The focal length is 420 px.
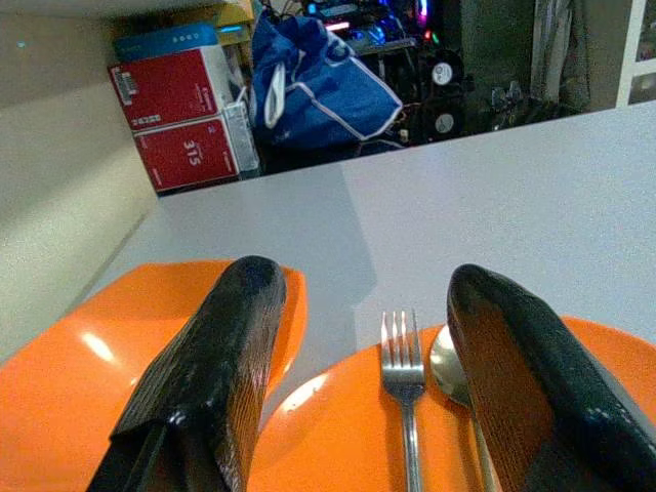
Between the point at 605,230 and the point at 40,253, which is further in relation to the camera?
the point at 40,253

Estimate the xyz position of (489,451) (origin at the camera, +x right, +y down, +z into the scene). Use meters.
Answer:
(0.030, 0.040, 0.080)

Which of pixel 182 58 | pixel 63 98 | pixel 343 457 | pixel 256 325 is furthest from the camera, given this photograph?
pixel 182 58

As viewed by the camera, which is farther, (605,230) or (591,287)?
(605,230)

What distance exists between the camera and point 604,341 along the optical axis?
9.21 inches

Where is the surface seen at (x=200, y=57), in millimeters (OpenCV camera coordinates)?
(-209, -295, 650)

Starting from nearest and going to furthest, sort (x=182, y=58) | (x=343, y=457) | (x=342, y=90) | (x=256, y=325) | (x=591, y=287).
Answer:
(x=256, y=325)
(x=343, y=457)
(x=591, y=287)
(x=182, y=58)
(x=342, y=90)

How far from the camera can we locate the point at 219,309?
2.93 inches

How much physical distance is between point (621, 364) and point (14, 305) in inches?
18.84

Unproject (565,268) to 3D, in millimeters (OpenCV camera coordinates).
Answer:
(182, 18, 326)

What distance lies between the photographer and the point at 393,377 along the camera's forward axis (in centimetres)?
24.4

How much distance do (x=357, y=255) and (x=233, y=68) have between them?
1.918 ft

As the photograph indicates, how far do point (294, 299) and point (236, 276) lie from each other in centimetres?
17.5

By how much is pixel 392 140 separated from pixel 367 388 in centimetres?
61.5

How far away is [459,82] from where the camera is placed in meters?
0.929

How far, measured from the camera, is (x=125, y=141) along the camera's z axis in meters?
0.667

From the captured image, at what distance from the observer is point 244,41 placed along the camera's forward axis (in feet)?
2.577

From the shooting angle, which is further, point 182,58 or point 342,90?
point 342,90

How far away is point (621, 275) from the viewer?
0.306 m

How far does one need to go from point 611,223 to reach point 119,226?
1.980 feet

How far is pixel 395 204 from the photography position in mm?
493

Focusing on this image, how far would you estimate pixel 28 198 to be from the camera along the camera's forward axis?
43.0 centimetres

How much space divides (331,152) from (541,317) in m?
0.734
